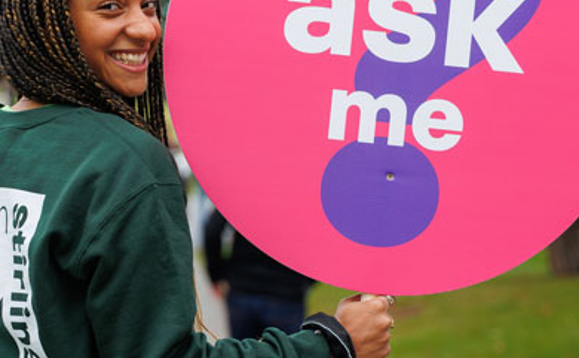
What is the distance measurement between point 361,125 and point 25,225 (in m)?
0.78

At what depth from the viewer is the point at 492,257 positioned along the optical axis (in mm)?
2909

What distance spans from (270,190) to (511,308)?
14.1m

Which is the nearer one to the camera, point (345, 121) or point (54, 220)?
point (54, 220)

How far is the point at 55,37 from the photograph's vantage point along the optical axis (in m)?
2.46

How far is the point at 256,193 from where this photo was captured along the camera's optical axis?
111 inches

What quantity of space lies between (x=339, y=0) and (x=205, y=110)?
0.34 m

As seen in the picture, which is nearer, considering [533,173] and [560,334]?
[533,173]

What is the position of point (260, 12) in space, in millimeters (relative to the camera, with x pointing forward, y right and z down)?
(2812, -57, -330)

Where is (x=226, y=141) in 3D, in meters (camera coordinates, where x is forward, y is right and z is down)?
(2.81, -0.12, -0.07)

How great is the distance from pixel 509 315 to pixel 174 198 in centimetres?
1422

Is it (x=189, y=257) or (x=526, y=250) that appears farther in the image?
(x=526, y=250)

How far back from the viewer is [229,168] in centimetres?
281

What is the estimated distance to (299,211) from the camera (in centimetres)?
283

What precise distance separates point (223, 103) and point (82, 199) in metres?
0.60

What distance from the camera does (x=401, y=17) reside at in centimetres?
283

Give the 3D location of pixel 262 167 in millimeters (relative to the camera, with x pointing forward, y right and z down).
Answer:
(2815, -54, -24)

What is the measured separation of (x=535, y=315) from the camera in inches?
629

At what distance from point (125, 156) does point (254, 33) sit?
2.06 ft

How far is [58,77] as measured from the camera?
8.06 ft

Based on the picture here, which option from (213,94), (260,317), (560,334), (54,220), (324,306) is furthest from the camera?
(324,306)

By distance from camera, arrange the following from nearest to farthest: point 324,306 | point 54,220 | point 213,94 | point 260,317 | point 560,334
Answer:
point 54,220 → point 213,94 → point 260,317 → point 560,334 → point 324,306

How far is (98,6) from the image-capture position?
2.48 m
